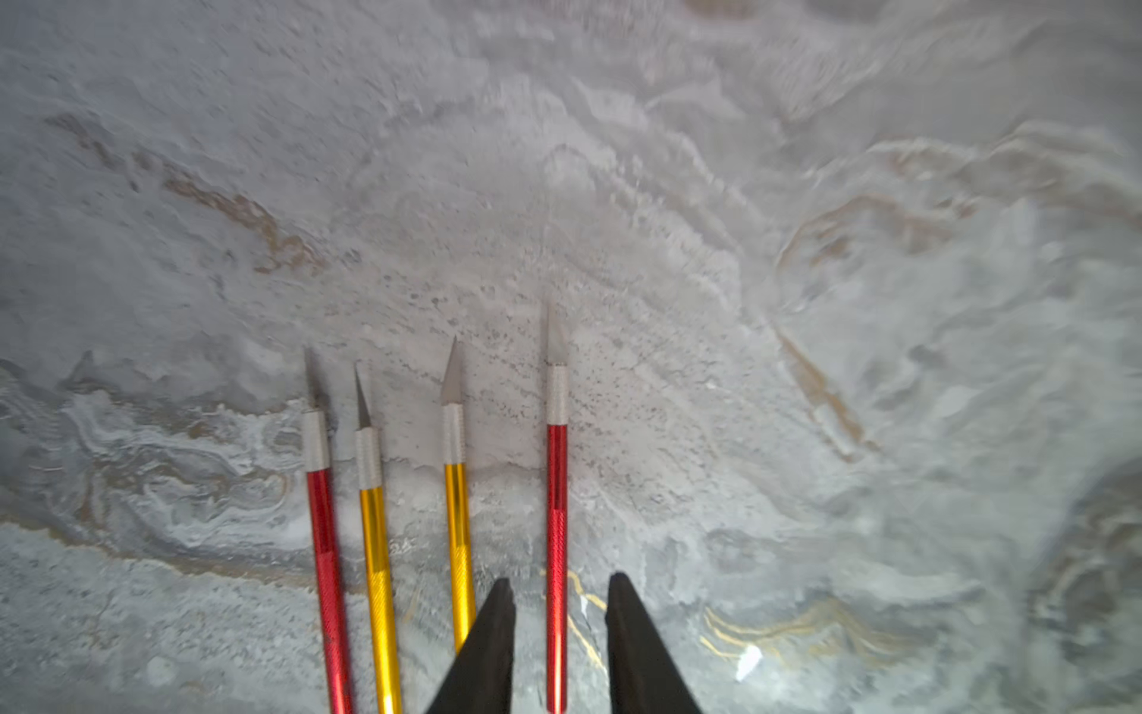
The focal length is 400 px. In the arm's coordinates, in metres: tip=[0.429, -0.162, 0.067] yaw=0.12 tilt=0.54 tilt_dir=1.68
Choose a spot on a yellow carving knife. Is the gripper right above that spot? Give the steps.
Yellow carving knife: at (382, 618)
Going straight down, the gripper lands at: (561, 526)
Error right in the picture ≈ -0.063 m
Error up in the picture ≈ -0.030 m
Picture right, in the arm's axes = (cos(yaw), sin(yaw)) = (cos(0.12), sin(0.12)) = (0.993, 0.120)
Picture up, in the arm's axes = (-sin(yaw), cos(yaw)) = (-0.120, 0.993)
Move = error right × picture right + error up × picture up = -0.063 × (0.993, 0.120) + (-0.030) × (-0.120, 0.993) = (-0.059, -0.037) m
New position = tip + move = (0.429, -0.162) + (-0.059, -0.037) = (0.370, -0.199) m
Length of the move = √((-0.059)² + (-0.037)²) = 0.070 m
Lined up (within 0.02 m)? 0.070 ≥ 0.02, so no
